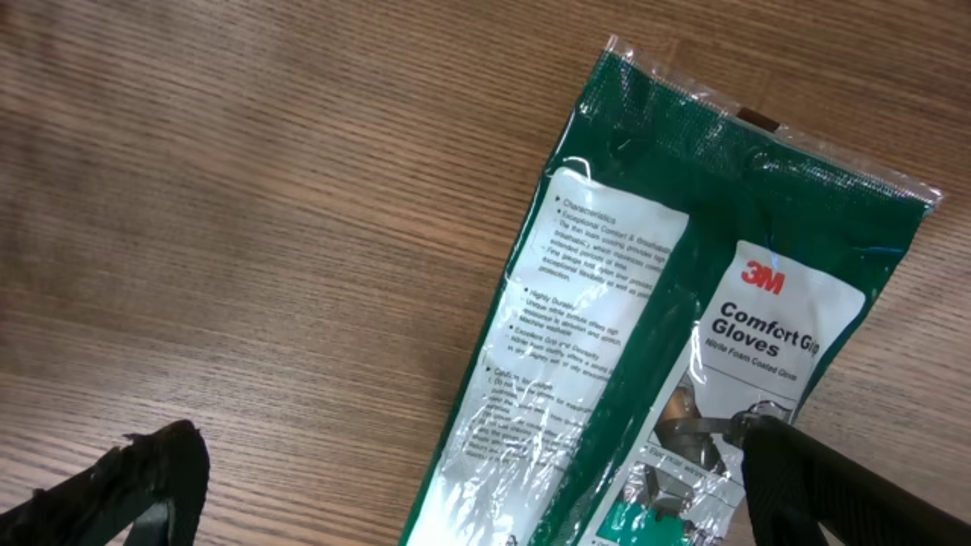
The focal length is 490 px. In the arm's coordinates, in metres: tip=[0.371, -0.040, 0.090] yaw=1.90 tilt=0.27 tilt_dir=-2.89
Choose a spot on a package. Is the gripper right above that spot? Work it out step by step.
Package: pixel (709, 249)
Where the gripper would land: (479, 312)
Error right in the image ≈ 0.082 m
Error up in the image ≈ 0.028 m
Image right, in the arm's axes = (cos(yaw), sin(yaw)) = (cos(1.90), sin(1.90)) = (-0.323, 0.946)
Image up, in the arm's axes = (-sin(yaw), cos(yaw)) = (-0.946, -0.323)
Move = error right × image right + error up × image up = 0.082 × (-0.323, 0.946) + 0.028 × (-0.946, -0.323) = (-0.053, 0.069) m
New position = tip + move = (0.371, -0.040) + (-0.053, 0.069) = (0.318, 0.029) m
Length of the move = √((-0.053)² + 0.069²) = 0.087 m
Lined up (within 0.02 m)? 0.087 ≥ 0.02, so no
